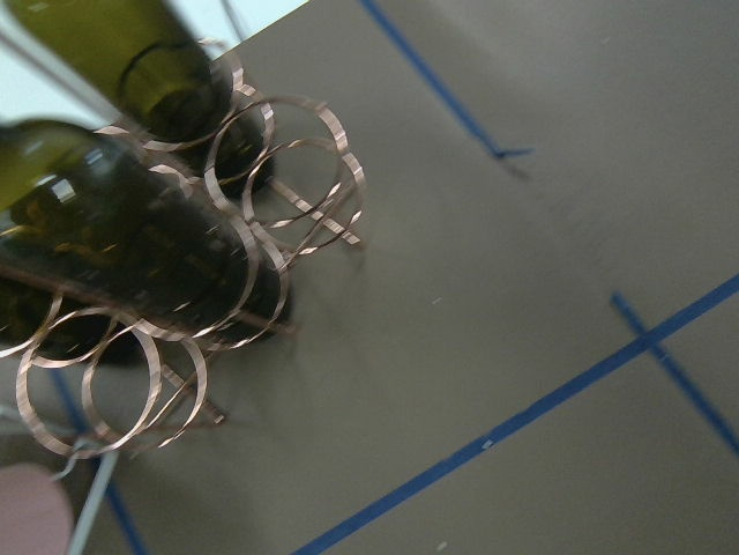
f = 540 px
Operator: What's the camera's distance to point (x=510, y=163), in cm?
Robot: The depth is 42 cm.
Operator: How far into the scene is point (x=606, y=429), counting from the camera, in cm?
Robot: I'd say 36 cm.
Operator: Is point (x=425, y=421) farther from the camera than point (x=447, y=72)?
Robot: Nope
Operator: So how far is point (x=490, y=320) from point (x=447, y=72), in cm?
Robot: Best guess: 21 cm.
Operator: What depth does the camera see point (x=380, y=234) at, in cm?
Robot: I'd estimate 42 cm.
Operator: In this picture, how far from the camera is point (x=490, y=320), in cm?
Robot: Estimated at 39 cm.
